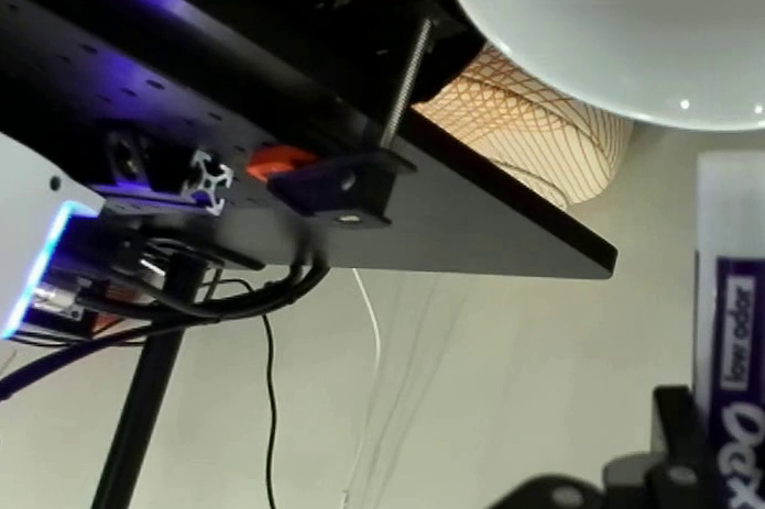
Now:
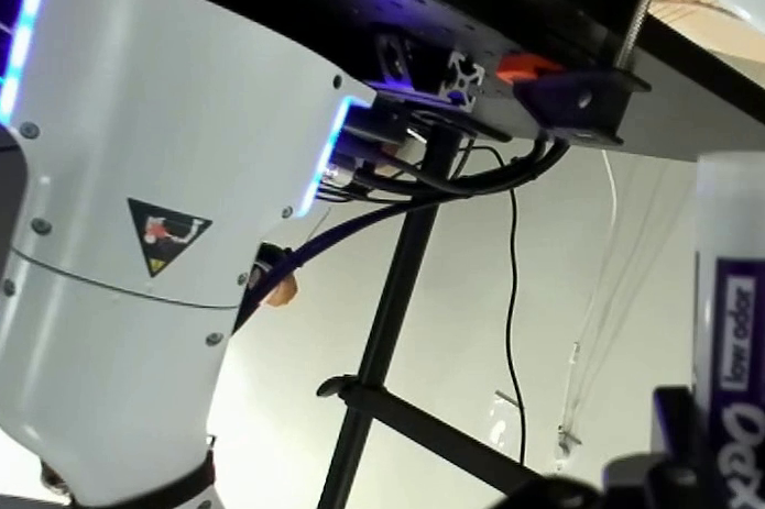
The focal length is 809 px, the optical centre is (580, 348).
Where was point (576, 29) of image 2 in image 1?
[333, 121]
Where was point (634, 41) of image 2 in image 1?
[396, 128]
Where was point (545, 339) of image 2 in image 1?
[309, 489]
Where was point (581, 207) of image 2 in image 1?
[342, 348]
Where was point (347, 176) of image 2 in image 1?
[67, 298]
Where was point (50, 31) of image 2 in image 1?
out of view
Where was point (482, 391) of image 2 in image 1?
out of view
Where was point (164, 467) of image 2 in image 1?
out of view
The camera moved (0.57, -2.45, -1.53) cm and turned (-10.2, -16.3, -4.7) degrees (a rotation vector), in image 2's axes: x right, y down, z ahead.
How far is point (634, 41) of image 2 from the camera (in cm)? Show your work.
Match in image 1: (396, 128)
Lens distortion: small
With the camera's turn undone = (396, 128) rotated by (10.2, 16.3, 4.7) degrees = (651, -36)
Parallax in y = -36 - 41 = -77 px
Pixels from centre = -36 - 348 = -384 px
Depth = (focal length * move down - pixels from centre * move ahead) / parallax = (809 * (-2.45) - (-384) * (-1.53)) / (-77) = (-1982.05 - 587.52) / (-77) = -2569.57 / (-77) = 33.4 cm
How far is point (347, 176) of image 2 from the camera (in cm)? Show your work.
Match in image 1: (67, 298)
Lens distortion: small
With the camera's turn undone = (67, 298) rotated by (10.2, 16.3, 4.7) degrees = (348, 135)
Parallax in y = 135 - 176 = -41 px
Pixels from centre = 135 - 348 = -213 px
Depth = (focal length * move down - pixels from centre * move ahead) / parallax = (809 * (-2.45) - (-213) * (-1.53)) / (-41) = (-1982.05 - 325.89) / (-41) = -2307.94 / (-41) = 56.3 cm
